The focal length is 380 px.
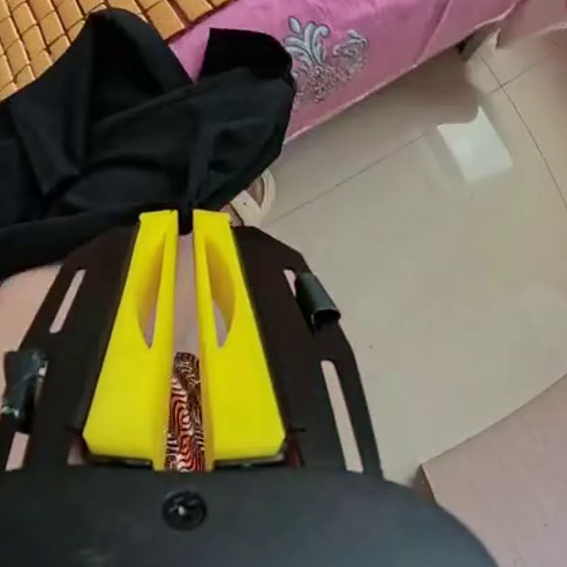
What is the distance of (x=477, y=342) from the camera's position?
75.0 centimetres

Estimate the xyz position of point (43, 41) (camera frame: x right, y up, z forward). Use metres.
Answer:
(-0.206, 0.213, 0.240)

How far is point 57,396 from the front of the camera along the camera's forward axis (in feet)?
0.200

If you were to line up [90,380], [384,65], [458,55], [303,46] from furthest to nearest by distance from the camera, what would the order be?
1. [458,55]
2. [384,65]
3. [303,46]
4. [90,380]

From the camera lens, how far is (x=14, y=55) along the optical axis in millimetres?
243

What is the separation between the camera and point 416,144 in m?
0.712

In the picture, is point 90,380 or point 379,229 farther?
point 379,229

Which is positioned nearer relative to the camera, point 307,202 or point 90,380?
point 90,380

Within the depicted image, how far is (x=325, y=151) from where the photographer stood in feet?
2.379

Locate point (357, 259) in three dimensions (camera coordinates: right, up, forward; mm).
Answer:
(146, 44, 745)

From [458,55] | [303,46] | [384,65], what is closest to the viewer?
[303,46]

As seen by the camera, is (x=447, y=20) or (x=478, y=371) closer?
(x=447, y=20)

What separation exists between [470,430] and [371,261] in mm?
440

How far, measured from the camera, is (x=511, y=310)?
739 millimetres

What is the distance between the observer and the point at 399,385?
2.527ft

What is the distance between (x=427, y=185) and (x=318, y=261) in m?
0.265

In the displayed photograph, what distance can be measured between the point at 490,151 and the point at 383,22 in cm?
56.7

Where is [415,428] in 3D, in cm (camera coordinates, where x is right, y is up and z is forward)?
(28.8, -31.0, 78.0)

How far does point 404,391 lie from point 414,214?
0.351 m

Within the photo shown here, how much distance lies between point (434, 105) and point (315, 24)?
0.564 metres

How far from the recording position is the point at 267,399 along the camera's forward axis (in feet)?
0.235

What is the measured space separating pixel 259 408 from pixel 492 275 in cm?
79.1

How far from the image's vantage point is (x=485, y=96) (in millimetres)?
690
